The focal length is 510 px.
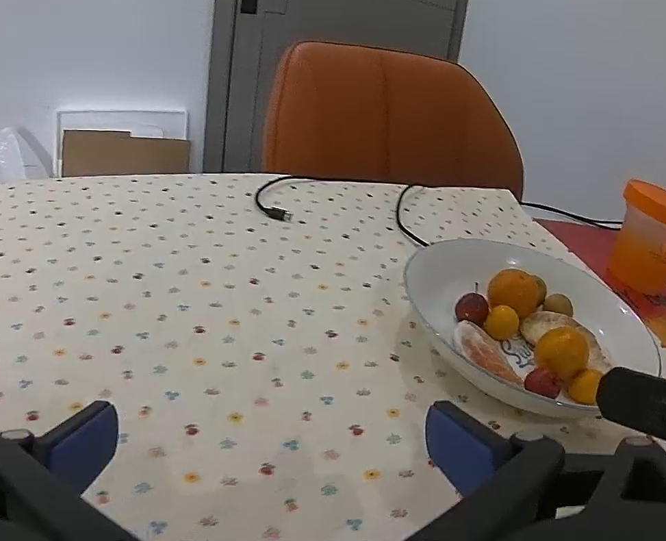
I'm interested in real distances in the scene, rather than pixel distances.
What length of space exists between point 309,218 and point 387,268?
107mm

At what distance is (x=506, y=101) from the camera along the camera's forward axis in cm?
149.8

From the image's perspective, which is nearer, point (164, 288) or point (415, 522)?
point (415, 522)

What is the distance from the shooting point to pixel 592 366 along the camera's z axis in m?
0.325

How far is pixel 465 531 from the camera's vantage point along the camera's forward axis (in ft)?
0.218

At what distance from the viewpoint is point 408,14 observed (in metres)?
1.638

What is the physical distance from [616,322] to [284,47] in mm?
1512

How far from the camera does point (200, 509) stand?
210mm

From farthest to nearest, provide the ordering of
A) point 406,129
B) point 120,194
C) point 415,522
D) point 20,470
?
point 406,129, point 120,194, point 415,522, point 20,470

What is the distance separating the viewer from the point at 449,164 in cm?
83.4

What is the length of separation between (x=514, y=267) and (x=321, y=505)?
28.2 centimetres

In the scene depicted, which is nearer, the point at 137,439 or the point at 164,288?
the point at 137,439

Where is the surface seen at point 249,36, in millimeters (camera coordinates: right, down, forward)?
(-260, -779, 1554)

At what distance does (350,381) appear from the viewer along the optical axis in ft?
1.005

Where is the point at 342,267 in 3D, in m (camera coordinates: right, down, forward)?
(0.008, -0.003, 0.428)

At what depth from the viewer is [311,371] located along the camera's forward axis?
310 mm

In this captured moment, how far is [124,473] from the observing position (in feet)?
0.713

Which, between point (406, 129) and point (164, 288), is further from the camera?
point (406, 129)

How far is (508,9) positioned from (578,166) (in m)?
0.603

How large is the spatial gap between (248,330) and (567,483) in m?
0.269

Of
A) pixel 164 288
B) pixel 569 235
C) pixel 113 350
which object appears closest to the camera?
pixel 113 350

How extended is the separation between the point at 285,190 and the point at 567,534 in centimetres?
51.9

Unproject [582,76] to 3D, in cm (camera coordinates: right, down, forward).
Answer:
(66.1, -50.3, 115.1)
